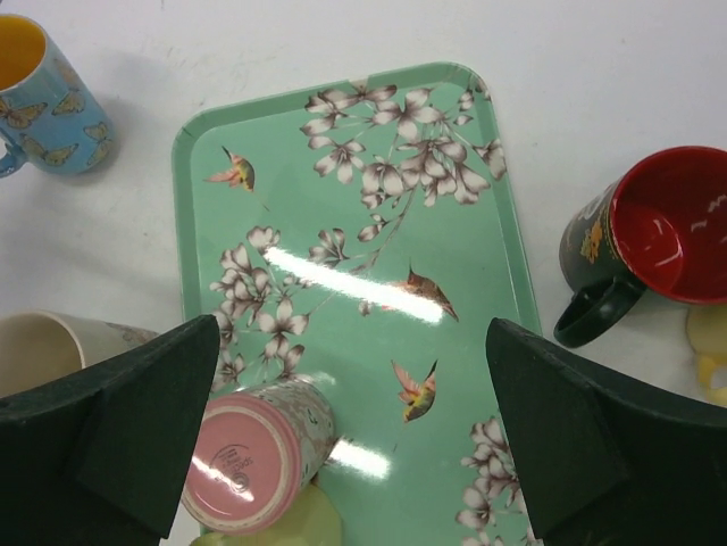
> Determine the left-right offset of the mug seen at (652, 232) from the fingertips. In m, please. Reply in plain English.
Lining my fingers up with the mug seen at (652, 232) takes a sideways move of 0.245 meters to the right.
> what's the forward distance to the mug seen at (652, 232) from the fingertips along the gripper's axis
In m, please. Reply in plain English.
The approach depth from the fingertips to the mug seen at (652, 232) is about 0.181 meters.
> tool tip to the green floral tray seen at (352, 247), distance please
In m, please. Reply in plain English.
The straight-line distance between the gripper tips and the green floral tray is 0.263 meters.
